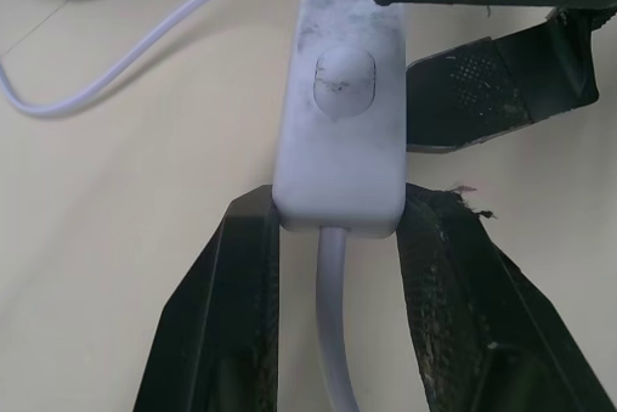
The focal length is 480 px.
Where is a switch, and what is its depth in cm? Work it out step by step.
Location: (341, 124)
Edge pixels: (284, 106), (405, 118)
Span in the image = √((405 − 284)² + (118 − 106)²) = 122 px
Real span ≈ 2.4 cm
Distance from the camera = focal length × real span / span in the image = 480 × 2.4 / 122 = 9.4 cm
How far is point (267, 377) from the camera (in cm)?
6.9
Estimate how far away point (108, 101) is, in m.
0.215
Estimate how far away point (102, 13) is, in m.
0.235
